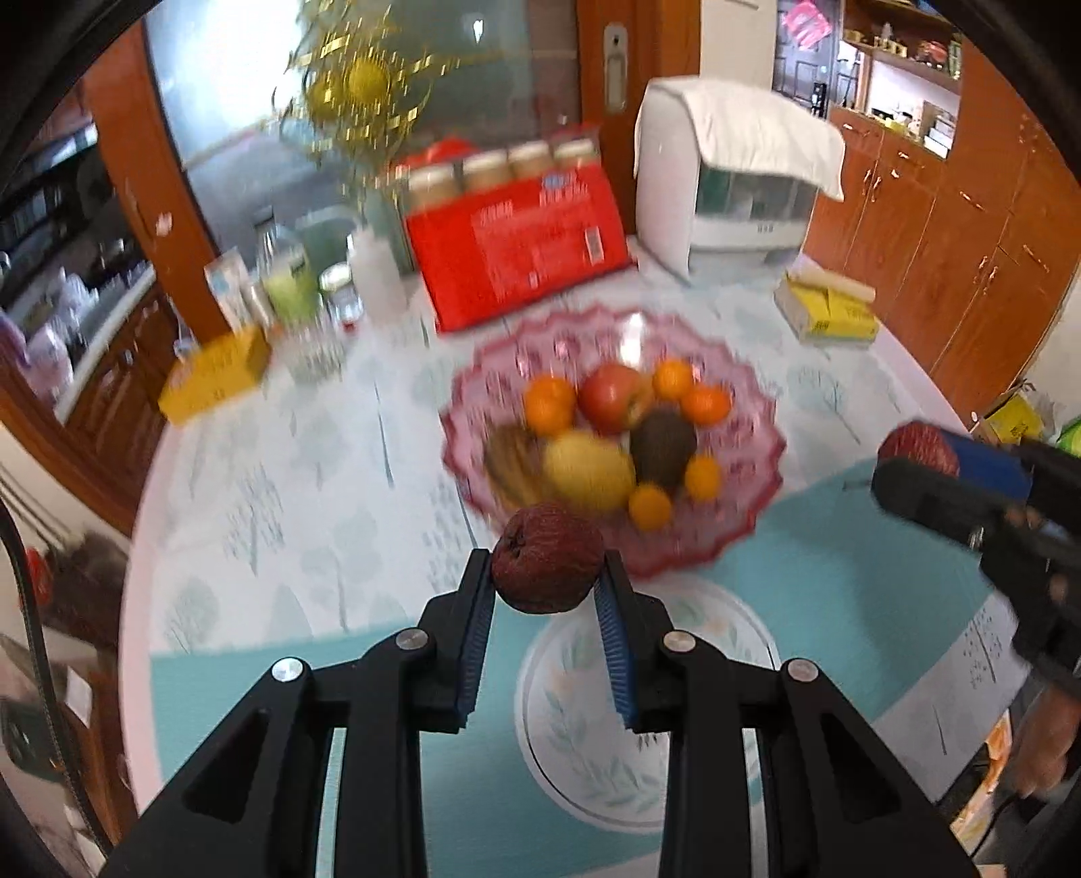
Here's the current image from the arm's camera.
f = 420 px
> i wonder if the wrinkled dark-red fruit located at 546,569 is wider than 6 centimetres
No.
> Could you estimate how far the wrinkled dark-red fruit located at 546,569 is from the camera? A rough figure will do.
Somewhere near 4 inches.
